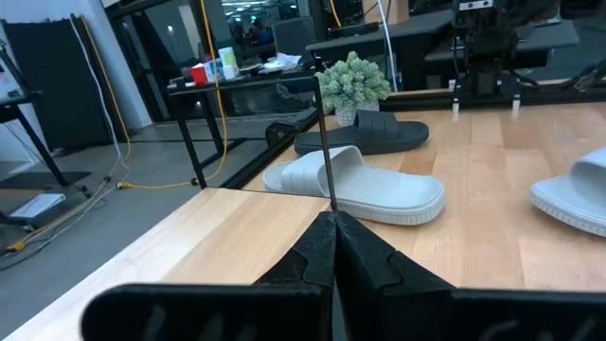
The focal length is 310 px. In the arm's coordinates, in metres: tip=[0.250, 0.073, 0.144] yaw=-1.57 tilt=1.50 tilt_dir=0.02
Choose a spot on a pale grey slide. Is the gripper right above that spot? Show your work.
Pale grey slide: at (569, 195)
Spot straight below the gripper: below the image
Offset right in the image ≈ 0.240 m
Offset up in the image ≈ 0.185 m
Image right, in the arm's axes = (cos(yaw), sin(yaw)) = (cos(-1.57), sin(-1.57)) = (0.001, -1.000)
Image up, in the arm's axes = (-sin(yaw), cos(yaw)) = (1.000, 0.001)
Move = offset right × image right + offset up × image up = 0.240 × (0.001, -1.000) + 0.185 × (1.000, 0.001) = (0.185, -0.240) m
Target = tip + move = (0.250, 0.073) + (0.185, -0.240) = (0.435, -0.167) m
Length of the move = √(0.185² + (-0.240)²) = 0.303 m
Lined up (within 0.02 m)? 0.303 ≥ 0.02, so no
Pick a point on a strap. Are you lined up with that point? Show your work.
Strap: at (375, 123)
Spot straight below the gripper: below the image
Offset right in the image ≈ 0.091 m
Offset up in the image ≈ 0.423 m
Image right, in the arm's axes = (cos(yaw), sin(yaw)) = (cos(-1.57), sin(-1.57)) = (0.001, -1.000)
Image up, in the arm's axes = (-sin(yaw), cos(yaw)) = (1.000, 0.001)
Move = offset right × image right + offset up × image up = 0.091 × (0.001, -1.000) + 0.423 × (1.000, 0.001) = (0.423, -0.091) m
Target = tip + move = (0.250, 0.073) + (0.423, -0.091) = (0.673, -0.018) m
Length of the move = √(0.423² + (-0.091)²) = 0.433 m
Lined up (within 0.02 m)? 0.433 ≥ 0.02, so no
